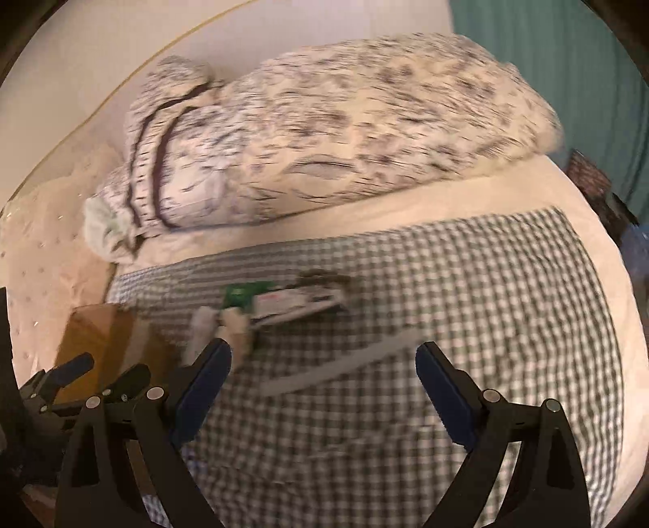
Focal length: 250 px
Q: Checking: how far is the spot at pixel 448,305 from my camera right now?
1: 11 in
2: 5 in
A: 1
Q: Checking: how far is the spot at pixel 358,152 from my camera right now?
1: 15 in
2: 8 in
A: 1
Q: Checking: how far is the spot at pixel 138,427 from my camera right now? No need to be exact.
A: 2 in.
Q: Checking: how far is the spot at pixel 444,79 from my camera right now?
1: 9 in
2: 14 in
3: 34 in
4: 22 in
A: 2
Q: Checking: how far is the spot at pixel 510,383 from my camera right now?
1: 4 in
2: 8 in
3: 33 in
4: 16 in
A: 2
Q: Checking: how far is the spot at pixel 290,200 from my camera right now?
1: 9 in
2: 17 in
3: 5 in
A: 2
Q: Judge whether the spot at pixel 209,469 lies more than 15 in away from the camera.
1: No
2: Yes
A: 1
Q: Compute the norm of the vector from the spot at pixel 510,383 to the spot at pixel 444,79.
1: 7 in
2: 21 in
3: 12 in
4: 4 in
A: 2
